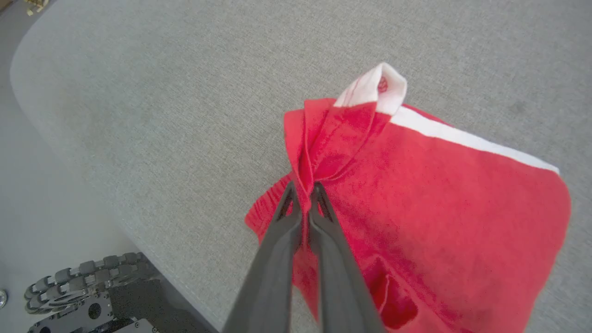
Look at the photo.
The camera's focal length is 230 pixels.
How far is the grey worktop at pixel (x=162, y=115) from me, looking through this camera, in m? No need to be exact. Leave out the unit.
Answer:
0.21
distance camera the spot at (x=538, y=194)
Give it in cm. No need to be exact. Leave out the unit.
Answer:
14
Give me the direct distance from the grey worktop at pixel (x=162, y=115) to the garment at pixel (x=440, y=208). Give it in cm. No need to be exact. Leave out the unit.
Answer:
23
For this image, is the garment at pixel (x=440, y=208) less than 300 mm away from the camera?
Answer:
Yes.
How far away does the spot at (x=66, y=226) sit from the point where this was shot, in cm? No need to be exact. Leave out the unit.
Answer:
22
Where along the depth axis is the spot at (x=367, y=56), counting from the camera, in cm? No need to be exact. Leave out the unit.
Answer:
19
